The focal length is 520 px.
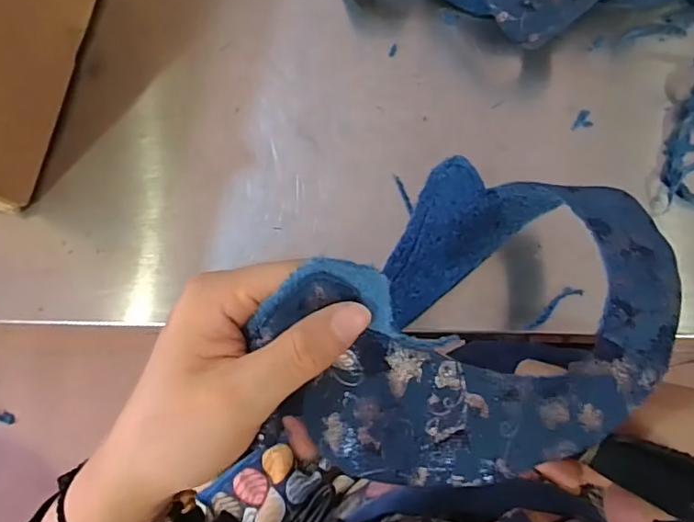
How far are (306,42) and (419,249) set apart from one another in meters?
0.177

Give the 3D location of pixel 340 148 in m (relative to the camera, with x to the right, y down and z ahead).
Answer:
(-0.005, -0.079, 0.360)

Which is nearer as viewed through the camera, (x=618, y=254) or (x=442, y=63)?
(x=618, y=254)

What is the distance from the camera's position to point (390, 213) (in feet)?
1.143

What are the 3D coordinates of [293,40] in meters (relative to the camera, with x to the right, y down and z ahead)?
(-0.039, -0.163, 0.377)

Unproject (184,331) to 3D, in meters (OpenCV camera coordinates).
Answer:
(-0.060, 0.026, 0.194)

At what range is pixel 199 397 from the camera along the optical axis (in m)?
0.181

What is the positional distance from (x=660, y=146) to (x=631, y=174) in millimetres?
35

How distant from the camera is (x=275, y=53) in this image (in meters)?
0.375

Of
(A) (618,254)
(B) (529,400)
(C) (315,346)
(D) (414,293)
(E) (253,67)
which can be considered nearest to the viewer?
(C) (315,346)

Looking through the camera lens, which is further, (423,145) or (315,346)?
(423,145)

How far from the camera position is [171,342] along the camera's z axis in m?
0.196

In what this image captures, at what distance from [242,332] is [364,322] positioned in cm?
4.8

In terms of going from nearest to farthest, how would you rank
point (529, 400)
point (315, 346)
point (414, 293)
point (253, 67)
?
1. point (315, 346)
2. point (529, 400)
3. point (414, 293)
4. point (253, 67)

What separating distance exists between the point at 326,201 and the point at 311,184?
0.016 meters

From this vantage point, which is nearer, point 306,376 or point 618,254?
point 306,376

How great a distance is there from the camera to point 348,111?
0.364m

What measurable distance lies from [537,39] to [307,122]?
0.166 m

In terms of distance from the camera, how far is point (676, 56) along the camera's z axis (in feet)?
1.197

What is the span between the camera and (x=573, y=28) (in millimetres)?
394

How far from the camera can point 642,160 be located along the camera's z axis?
13.86 inches

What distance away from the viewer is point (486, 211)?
309 mm

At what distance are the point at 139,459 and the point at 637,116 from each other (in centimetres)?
36.6
